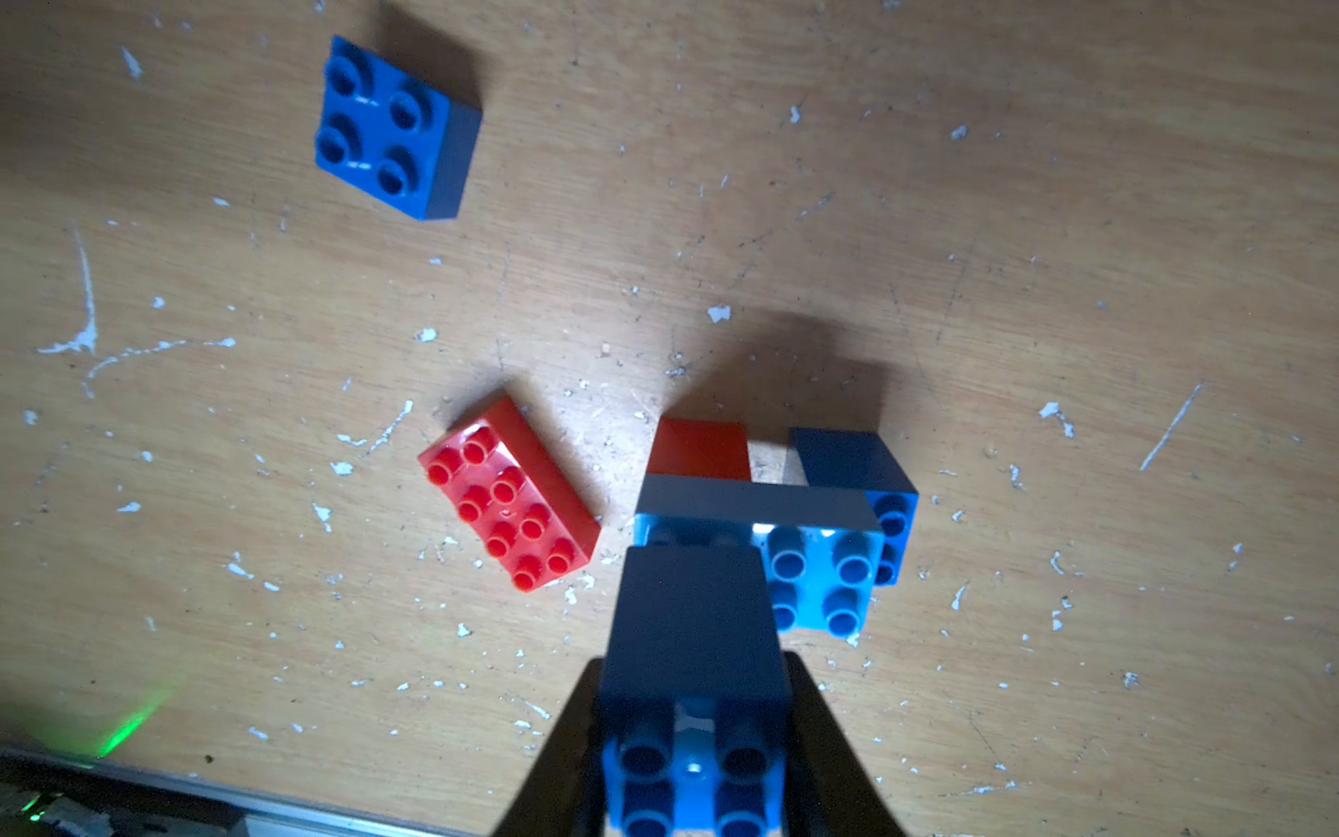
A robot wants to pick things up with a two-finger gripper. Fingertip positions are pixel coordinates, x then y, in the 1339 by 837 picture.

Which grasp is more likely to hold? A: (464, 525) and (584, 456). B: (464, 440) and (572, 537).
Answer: A

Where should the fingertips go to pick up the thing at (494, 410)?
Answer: [[441, 405], [591, 566]]

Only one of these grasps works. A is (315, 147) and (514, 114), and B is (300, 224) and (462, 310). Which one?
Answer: A

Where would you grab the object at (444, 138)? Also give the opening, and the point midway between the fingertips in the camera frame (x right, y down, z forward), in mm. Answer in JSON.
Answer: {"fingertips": [[317, 89], [496, 187]], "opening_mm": 55, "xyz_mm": [-79, -76, 139]}

